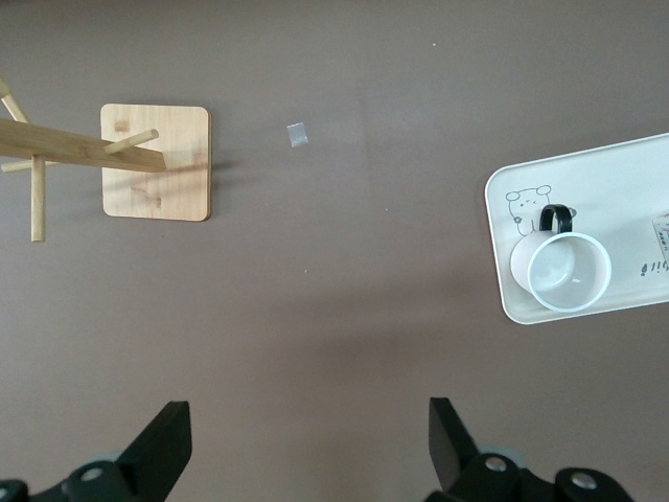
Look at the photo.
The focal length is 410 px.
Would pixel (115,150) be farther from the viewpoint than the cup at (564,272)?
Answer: No
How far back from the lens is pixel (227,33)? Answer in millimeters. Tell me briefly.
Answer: It's about 560 mm away.
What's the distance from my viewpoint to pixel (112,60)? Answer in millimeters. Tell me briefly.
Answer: 580 mm from the camera.
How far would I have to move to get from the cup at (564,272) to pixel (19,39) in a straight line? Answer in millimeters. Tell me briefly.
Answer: The distance is about 851 mm.
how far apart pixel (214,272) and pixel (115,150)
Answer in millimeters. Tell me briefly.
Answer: About 221 mm, straight-line.
